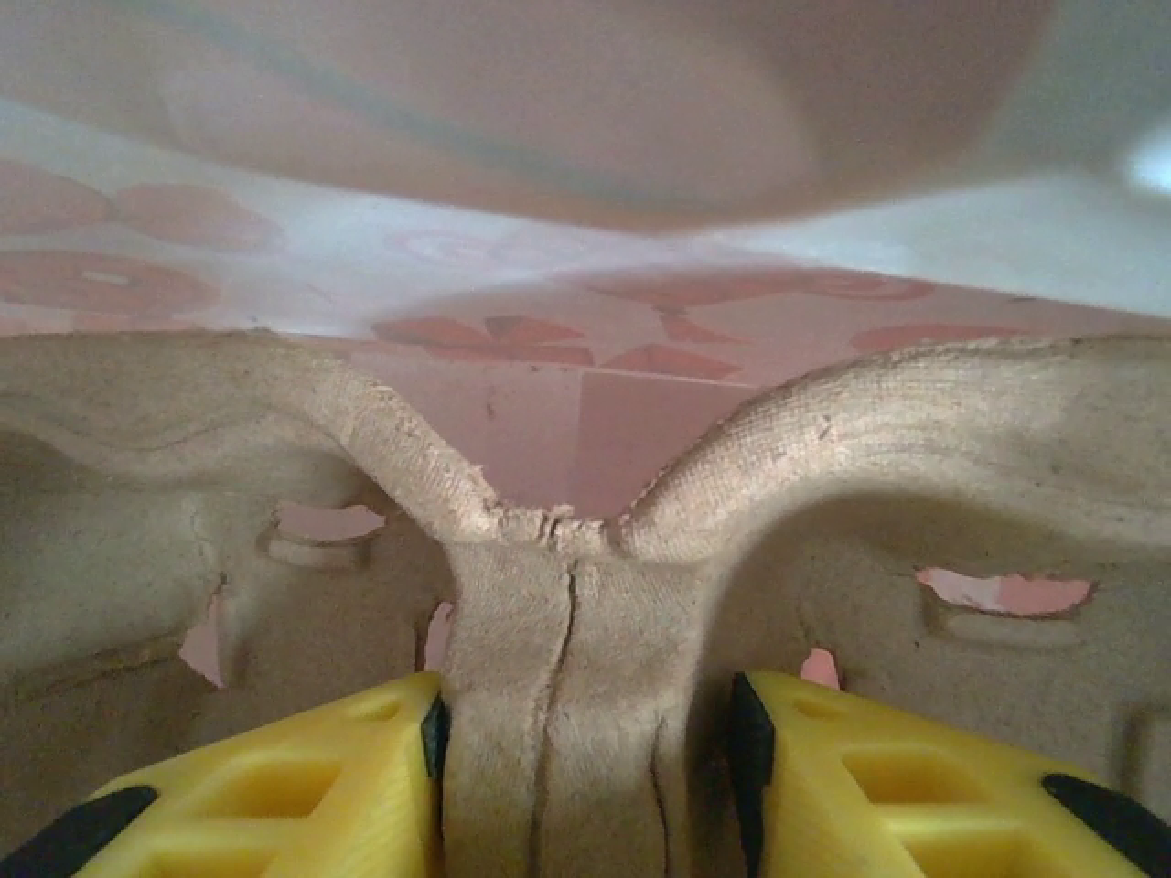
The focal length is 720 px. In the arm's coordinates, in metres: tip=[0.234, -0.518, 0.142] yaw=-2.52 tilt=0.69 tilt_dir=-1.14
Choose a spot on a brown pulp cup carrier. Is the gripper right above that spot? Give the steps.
Brown pulp cup carrier: at (915, 439)
Spot straight below the gripper: (598, 705)
Gap right in the image ≈ 0.030 m
Gap up in the image ≈ 0.030 m
Image right, in the arm's axes = (cos(yaw), sin(yaw)) = (cos(-2.52), sin(-2.52)) = (-0.813, -0.582)
Image up, in the arm's axes = (-sin(yaw), cos(yaw)) = (0.582, -0.813)
Move = gap right × image right + gap up × image up = 0.030 × (-0.813, -0.582) + 0.030 × (0.582, -0.813) = (-0.007, -0.042) m
Target = tip + move = (0.234, -0.518) + (-0.007, -0.042) = (0.227, -0.560) m
Distance to move = √((-0.007)² + (-0.042)²) = 0.043 m
Lined up (within 0.02 m)? 0.043 ≥ 0.02, so no
